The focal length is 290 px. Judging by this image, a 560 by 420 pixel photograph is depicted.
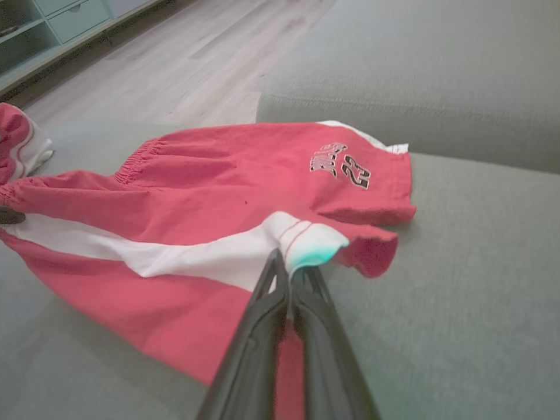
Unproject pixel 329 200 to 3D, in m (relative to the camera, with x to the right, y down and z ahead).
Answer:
(0.042, -0.008, 0.241)

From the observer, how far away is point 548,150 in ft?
1.280

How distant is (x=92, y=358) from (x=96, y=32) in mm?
2422

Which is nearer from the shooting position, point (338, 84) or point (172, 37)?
point (338, 84)

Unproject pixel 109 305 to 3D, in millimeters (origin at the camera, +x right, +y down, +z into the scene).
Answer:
(-111, 62, 184)

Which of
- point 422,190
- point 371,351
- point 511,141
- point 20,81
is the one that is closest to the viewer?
point 371,351

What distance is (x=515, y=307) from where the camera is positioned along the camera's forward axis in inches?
7.24

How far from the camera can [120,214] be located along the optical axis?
22.5 centimetres

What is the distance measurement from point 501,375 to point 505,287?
6.3 cm

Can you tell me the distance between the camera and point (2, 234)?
8.64 inches

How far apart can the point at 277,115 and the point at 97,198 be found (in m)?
0.394

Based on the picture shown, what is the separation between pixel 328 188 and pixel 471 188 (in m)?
0.146

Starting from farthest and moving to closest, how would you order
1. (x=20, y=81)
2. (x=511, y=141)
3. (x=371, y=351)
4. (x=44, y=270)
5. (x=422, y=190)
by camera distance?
(x=20, y=81) → (x=511, y=141) → (x=422, y=190) → (x=44, y=270) → (x=371, y=351)

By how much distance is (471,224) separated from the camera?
238mm

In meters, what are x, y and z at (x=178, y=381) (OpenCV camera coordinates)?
(-0.070, 0.117, 0.189)

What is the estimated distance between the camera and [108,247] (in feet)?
0.701

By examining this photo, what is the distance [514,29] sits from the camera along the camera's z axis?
0.509 metres

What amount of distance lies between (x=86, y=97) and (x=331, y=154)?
185.3 centimetres

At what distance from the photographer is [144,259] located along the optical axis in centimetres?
20.1

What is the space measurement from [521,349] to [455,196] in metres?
0.141

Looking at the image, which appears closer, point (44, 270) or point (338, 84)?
point (44, 270)

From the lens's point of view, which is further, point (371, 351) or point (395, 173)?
point (395, 173)

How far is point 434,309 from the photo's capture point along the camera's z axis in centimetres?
19.1
